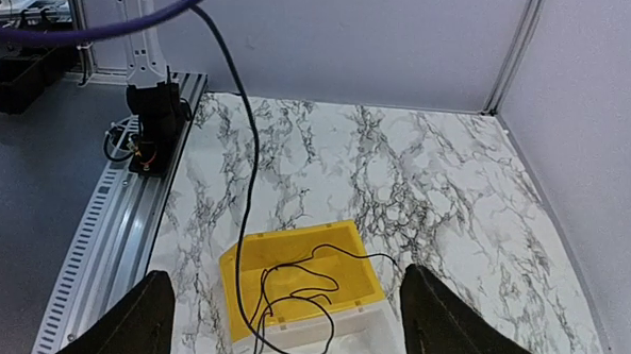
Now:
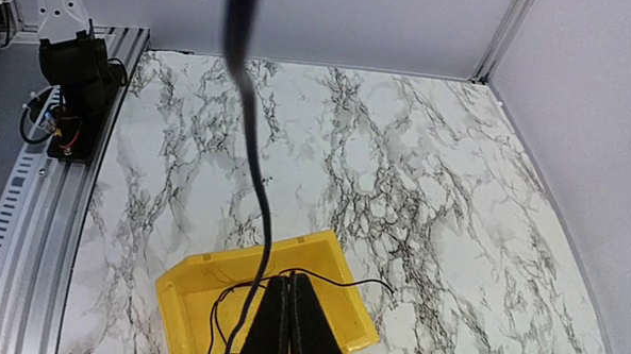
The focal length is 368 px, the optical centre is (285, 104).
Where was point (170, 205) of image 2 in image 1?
[230, 208]
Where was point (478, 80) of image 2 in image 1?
[487, 112]
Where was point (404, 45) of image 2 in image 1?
[420, 85]
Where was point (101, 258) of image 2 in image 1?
[175, 246]
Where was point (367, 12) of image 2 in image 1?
[387, 58]
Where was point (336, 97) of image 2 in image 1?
[361, 129]
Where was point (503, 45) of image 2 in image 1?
[508, 80]
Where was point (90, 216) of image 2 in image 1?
[166, 215]
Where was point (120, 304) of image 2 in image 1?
[189, 279]
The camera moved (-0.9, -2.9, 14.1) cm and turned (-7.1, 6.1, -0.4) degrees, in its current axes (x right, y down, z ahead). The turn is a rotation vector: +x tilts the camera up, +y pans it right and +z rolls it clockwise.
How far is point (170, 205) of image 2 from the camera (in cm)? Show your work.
Match in image 1: (230, 208)
Lens distortion: too large to triangulate
Depth: about 41.4 cm
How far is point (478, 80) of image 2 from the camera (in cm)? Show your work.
Match in image 1: (487, 112)
Lens distortion: too large to triangulate
Depth: about 77.3 cm
